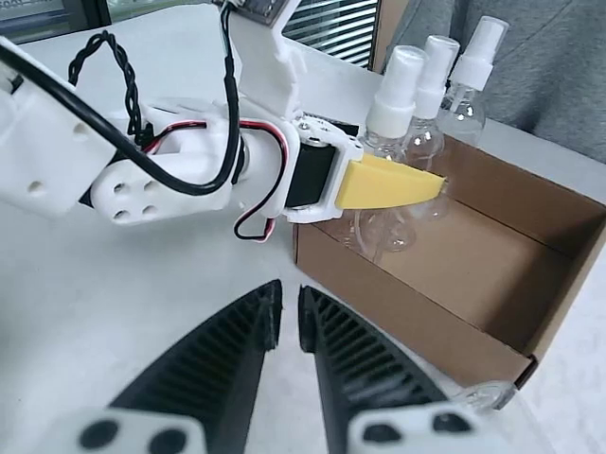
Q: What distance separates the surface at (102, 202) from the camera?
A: Somewhere near 15.0 centimetres.
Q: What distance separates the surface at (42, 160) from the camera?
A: Somewhere near 12.9 centimetres.
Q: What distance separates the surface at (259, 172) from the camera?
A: Somewhere near 19.7 centimetres.
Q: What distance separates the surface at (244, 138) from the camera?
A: Somewhere near 19.5 centimetres.
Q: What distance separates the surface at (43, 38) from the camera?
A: Somewhere near 61.0 centimetres.
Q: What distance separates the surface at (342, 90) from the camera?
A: Somewhere near 51.3 centimetres.
